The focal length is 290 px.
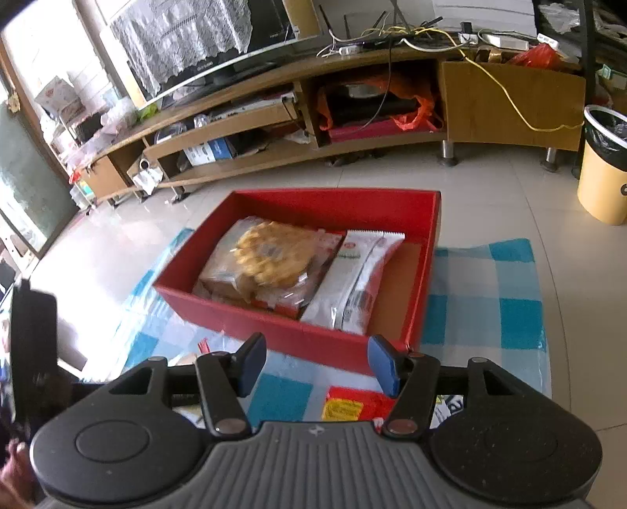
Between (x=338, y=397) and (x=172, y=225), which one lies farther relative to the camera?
(x=172, y=225)

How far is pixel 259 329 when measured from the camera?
25.2cm

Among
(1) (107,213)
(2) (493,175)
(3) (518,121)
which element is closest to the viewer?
(3) (518,121)

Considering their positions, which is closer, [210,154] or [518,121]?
[518,121]

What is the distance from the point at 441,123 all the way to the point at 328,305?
0.742 metres

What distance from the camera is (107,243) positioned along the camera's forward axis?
126.5 cm

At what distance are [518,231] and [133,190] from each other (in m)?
1.641

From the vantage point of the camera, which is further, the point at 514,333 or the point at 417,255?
the point at 417,255

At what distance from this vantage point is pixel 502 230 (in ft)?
2.046

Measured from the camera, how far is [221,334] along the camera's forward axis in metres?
0.319

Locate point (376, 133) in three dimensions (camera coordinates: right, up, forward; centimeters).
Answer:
(17.8, 40.9, 77.8)

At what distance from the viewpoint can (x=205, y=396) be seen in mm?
67

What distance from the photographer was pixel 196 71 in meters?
0.862

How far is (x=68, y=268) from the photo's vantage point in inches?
51.64

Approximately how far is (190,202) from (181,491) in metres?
1.302

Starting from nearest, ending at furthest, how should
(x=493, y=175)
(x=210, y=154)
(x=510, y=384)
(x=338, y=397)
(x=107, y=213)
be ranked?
(x=510, y=384)
(x=338, y=397)
(x=493, y=175)
(x=210, y=154)
(x=107, y=213)

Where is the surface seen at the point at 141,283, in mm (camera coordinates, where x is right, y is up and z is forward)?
(-299, -19, 438)

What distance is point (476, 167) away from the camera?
0.792 metres

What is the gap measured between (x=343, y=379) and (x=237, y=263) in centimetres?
17.5

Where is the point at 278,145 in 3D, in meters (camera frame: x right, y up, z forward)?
(-0.135, 0.460, 0.981)

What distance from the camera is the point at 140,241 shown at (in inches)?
44.26

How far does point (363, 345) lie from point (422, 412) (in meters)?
0.136

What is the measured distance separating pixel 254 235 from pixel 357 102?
69.1 centimetres
